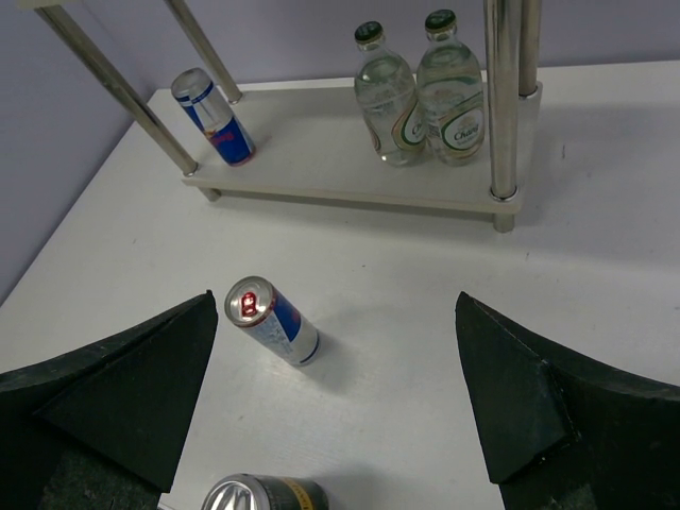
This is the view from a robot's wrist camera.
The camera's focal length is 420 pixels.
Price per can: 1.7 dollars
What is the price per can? Each can costs 1.7 dollars.
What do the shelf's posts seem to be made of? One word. Metal
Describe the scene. A white surface holds a small raised shelf with shiny posts, seen from above between two dark gripper fingers. Two clear bottles with green caps and a blue-and-silver can stand on the shelf. Another blue-and-silver can stands in front of it, and a darker can is partly visible at the bottom edge.
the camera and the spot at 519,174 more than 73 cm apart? No
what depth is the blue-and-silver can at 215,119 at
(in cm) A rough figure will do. 54
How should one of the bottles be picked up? Gently, around its body, keeping it upright.
